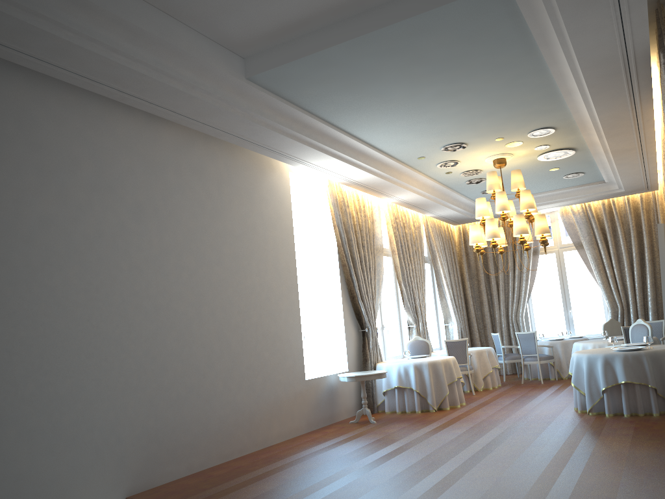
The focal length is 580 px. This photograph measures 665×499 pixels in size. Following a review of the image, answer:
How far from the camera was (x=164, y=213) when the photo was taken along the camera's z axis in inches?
266

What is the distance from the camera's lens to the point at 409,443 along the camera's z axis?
7.15 m

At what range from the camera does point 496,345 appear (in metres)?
13.6

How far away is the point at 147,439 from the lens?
6061 millimetres

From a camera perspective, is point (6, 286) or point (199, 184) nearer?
point (6, 286)

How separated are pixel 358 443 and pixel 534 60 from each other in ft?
16.9

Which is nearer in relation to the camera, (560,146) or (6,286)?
(6,286)

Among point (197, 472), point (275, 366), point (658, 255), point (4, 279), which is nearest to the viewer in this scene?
point (4, 279)

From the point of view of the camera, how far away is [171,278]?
22.0 ft

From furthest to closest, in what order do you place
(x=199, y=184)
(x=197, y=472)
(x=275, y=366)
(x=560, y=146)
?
1. (x=560, y=146)
2. (x=275, y=366)
3. (x=199, y=184)
4. (x=197, y=472)

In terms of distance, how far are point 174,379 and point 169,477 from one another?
1043 millimetres

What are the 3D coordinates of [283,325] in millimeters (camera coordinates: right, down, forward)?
(-724, 1116, 8498)

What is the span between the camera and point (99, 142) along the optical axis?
609cm

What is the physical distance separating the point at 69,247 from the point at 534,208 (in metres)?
7.40

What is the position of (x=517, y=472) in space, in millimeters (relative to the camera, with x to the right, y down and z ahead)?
(1720, 2076, 5360)

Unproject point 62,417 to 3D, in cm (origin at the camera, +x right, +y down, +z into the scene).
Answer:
(-247, 153, 527)

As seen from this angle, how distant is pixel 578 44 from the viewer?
5757 millimetres

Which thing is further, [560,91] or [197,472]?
[560,91]

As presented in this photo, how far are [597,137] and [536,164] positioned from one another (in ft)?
5.90

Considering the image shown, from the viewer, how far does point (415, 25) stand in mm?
5610

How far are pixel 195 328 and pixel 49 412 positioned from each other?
2.02 metres

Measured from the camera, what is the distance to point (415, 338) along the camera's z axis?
11.6 metres

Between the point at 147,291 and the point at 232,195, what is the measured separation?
2085mm
